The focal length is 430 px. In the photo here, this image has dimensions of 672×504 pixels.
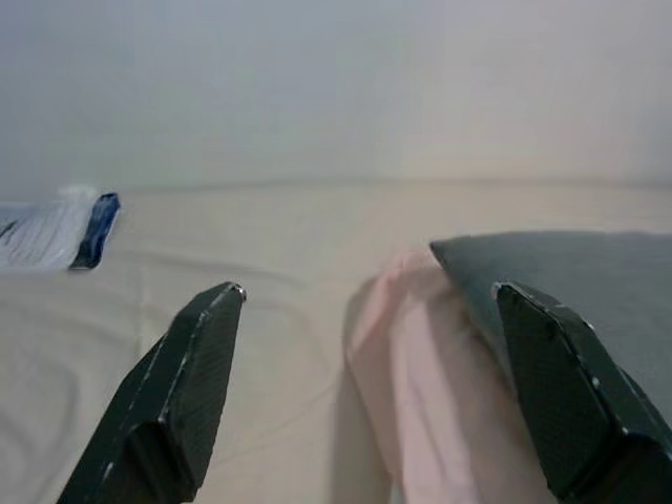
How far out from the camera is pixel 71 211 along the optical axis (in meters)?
0.72

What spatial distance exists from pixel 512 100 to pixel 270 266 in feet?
1.90

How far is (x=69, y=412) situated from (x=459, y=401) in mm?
411

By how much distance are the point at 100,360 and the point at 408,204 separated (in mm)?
569

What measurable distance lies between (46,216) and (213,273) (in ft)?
1.05

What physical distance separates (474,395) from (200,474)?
1.058 ft

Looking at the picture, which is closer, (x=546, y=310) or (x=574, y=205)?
(x=546, y=310)

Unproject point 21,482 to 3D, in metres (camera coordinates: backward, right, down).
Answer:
(-0.412, -0.304, 0.223)

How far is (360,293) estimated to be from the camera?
23.88 inches

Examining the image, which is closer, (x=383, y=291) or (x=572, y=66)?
(x=383, y=291)

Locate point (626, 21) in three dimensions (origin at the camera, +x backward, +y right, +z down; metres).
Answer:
(-0.805, 0.542, -0.431)

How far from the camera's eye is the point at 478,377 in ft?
1.21

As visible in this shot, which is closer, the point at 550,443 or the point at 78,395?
the point at 550,443

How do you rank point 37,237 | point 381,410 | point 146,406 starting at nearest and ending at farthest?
point 146,406 < point 381,410 < point 37,237

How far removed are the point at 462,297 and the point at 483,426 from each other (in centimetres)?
10.8

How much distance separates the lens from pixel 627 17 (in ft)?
2.63

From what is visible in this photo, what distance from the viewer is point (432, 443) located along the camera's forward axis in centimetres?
33.2

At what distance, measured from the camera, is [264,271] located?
24.97 inches

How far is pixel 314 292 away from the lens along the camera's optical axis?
1.980 ft

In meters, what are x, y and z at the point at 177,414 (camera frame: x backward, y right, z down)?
(-0.069, -0.026, 0.026)

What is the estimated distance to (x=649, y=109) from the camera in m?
0.93

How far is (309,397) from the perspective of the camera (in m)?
0.48

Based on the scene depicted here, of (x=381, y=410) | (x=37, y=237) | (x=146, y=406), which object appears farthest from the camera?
(x=37, y=237)
